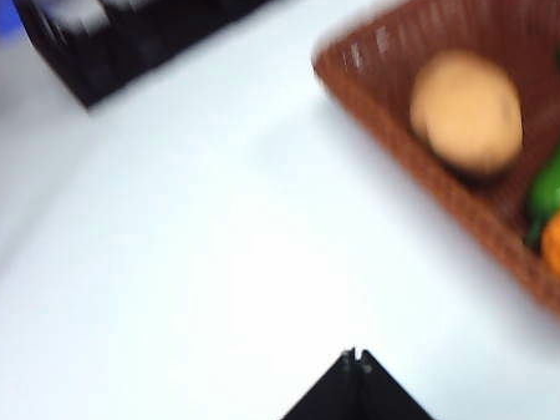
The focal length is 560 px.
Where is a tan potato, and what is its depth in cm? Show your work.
Position in the image: (464, 99)
Opposite edges: (431, 149), (505, 75)
Apparent size = sqrt((505 - 431)^2 + (149 - 75)^2) = 105 px
Actual size ≈ 6.4 cm
Depth = focal length * actual size / apparent size = 560 * 6.4 / 105 = 34.1 cm
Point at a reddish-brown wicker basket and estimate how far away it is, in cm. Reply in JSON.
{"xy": [509, 8], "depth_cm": 44.1}
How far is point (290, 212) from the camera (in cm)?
41.4
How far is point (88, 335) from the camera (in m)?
0.398
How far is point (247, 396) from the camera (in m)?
0.345
